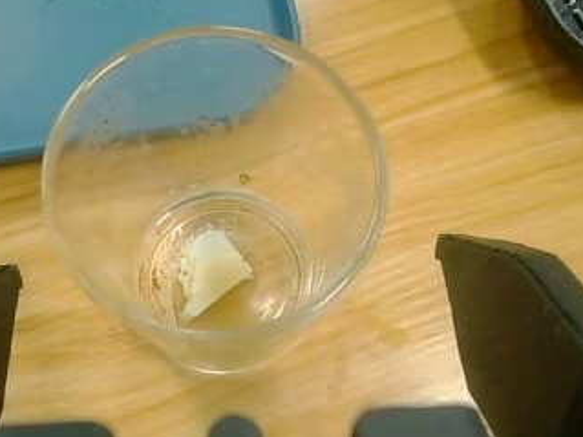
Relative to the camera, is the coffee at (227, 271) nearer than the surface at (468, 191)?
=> Yes.
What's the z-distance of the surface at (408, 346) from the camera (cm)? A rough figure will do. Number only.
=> 19
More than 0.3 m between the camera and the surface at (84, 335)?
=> No.
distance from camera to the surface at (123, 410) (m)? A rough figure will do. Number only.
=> 0.17
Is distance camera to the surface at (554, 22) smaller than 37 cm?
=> Yes.
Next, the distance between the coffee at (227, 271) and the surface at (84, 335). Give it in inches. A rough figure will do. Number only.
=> 2
